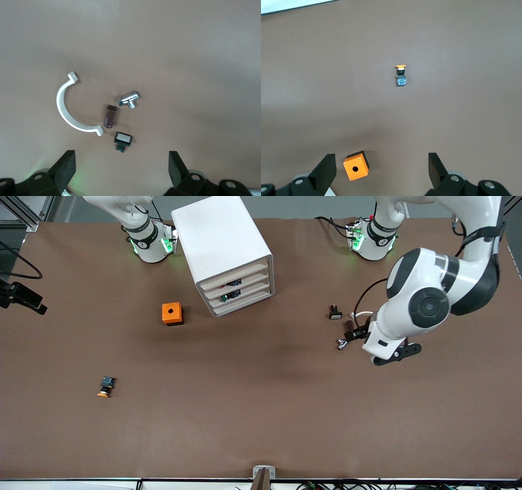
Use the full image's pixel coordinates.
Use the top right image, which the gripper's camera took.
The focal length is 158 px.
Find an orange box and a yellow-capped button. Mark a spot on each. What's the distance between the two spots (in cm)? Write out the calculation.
Orange box: pixel (357, 165), depth ~ 59.2 cm
Yellow-capped button: pixel (400, 76), depth ~ 60.0 cm
Gap across the image ~ 37.5 cm
Depth gap = 60.0 - 59.2 = 0.8 cm
Straight-line distance = sqrt(gap across the image**2 + depth gap**2) = sqrt(37.5**2 + 0.8**2) = 37.5 cm
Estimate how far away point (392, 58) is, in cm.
62.0
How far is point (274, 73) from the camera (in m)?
0.620
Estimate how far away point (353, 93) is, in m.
0.630
